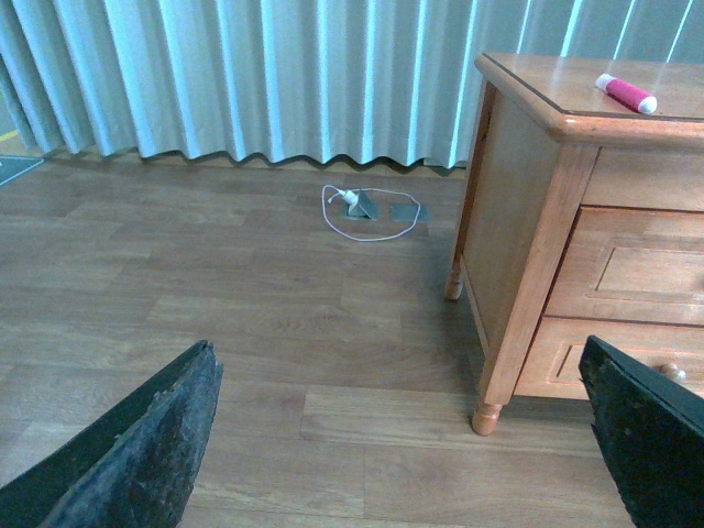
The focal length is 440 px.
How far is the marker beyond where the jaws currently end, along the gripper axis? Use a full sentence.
The marker lies ahead of the gripper tips, along the gripper axis, by 14.3 in.
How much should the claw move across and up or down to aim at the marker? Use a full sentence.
The planar move that aligns the end effector with the marker is 10.3 in to the right and 0.1 in up.
